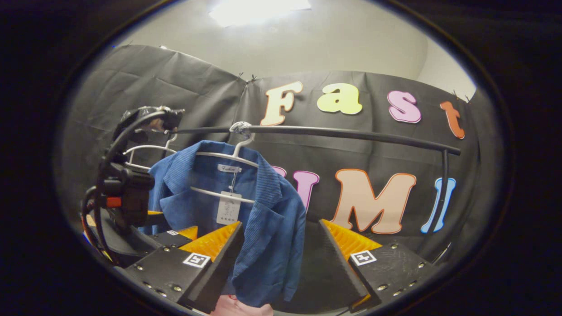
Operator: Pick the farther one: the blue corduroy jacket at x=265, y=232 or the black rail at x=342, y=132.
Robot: The blue corduroy jacket
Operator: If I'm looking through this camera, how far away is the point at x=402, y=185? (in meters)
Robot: 0.428 m
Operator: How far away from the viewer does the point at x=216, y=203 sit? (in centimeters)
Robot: 27.5 cm
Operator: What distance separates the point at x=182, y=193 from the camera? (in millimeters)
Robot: 222 mm
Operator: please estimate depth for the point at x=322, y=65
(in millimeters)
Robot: 913 mm
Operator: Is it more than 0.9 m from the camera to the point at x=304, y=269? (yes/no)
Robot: No
